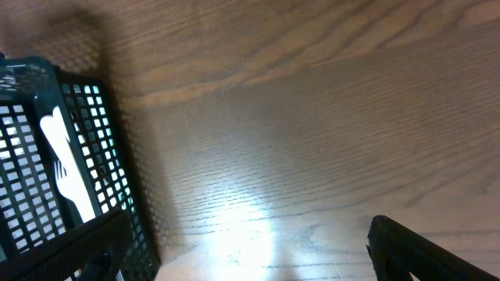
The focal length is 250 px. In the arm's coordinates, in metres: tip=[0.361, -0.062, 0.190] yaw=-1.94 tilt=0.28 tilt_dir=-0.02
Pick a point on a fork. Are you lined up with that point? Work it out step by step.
Fork: pixel (72, 190)
Spot straight below the gripper: (265, 141)
Gap right in the picture ≈ -0.246 m
Gap up in the picture ≈ -0.068 m
Picture right, in the arm's axes = (cos(yaw), sin(yaw)) = (cos(-1.94), sin(-1.94)) = (-0.361, -0.933)
Picture up, in the arm's axes = (-sin(yaw), cos(yaw)) = (0.933, -0.361)
Move = gap right * picture right + gap up * picture up = -0.246 * (-0.361, -0.933) + (-0.068) * (0.933, -0.361) = (0.025, 0.254) m
Target = tip + move = (0.361, -0.062) + (0.025, 0.254) = (0.386, 0.192) m
Distance to move = sqrt(0.025^2 + 0.254^2) = 0.255 m
Lined up (within 0.02 m)? 0.255 >= 0.02, so no
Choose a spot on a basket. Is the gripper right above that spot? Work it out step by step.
Basket: pixel (39, 88)
Spot straight below the gripper: (265, 141)
Gap right in the picture ≈ -0.265 m
Gap up in the picture ≈ 0.059 m
Picture right, in the arm's axes = (cos(yaw), sin(yaw)) = (cos(-1.94), sin(-1.94)) = (-0.361, -0.933)
Picture up, in the arm's axes = (-sin(yaw), cos(yaw)) = (0.933, -0.361)
Move = gap right * picture right + gap up * picture up = -0.265 * (-0.361, -0.933) + 0.059 * (0.933, -0.361) = (0.151, 0.226) m
Target = tip + move = (0.361, -0.062) + (0.151, 0.226) = (0.512, 0.164) m
Distance to move = sqrt(0.151^2 + 0.226^2) = 0.272 m
Lined up (within 0.02 m)? 0.272 >= 0.02, so no
